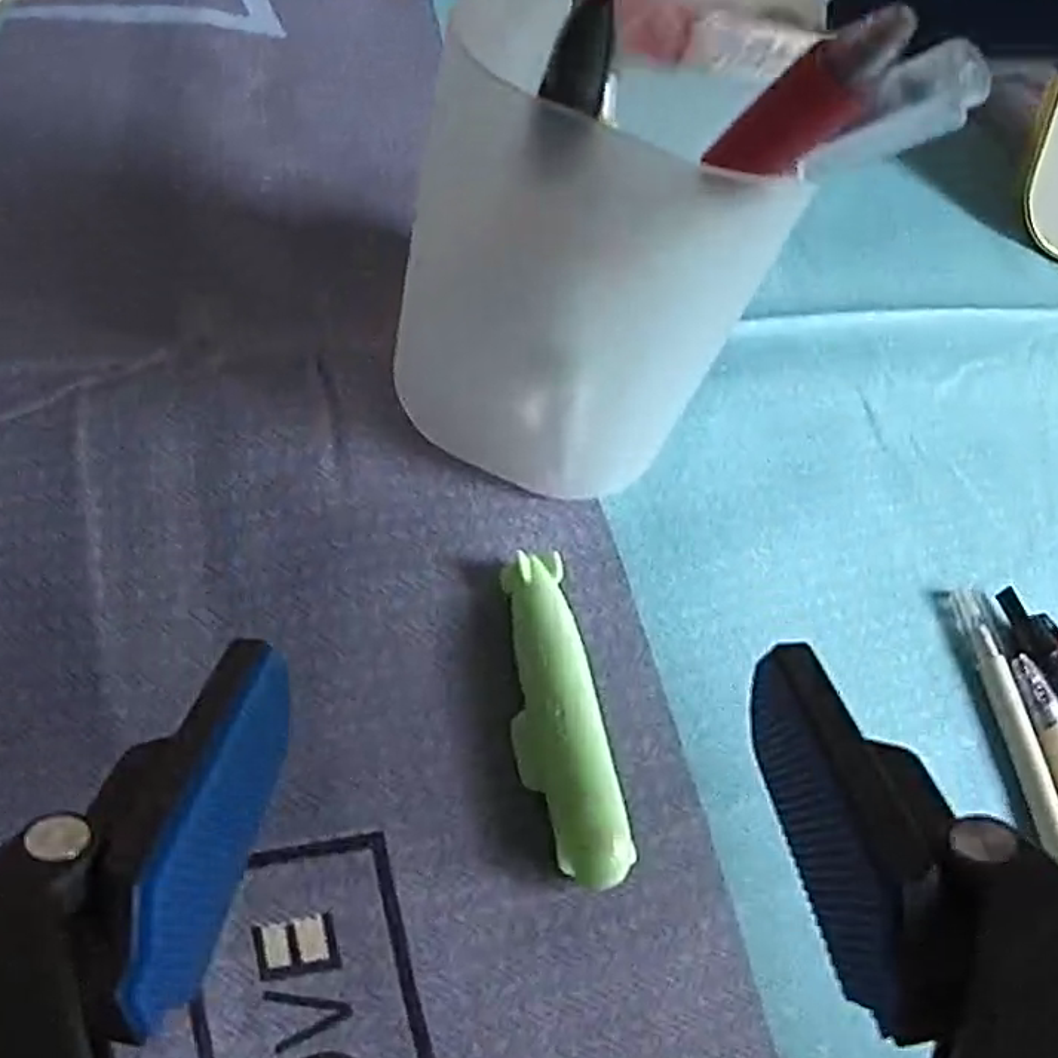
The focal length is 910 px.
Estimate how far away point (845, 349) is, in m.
0.26
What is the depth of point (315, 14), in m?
0.30
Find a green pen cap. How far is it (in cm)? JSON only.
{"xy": [567, 723], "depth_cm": 16.2}
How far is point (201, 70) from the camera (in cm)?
27.0
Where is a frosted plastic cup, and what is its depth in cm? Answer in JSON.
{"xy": [589, 263], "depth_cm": 14.9}
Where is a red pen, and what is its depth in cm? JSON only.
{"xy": [805, 107], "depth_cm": 11.7}
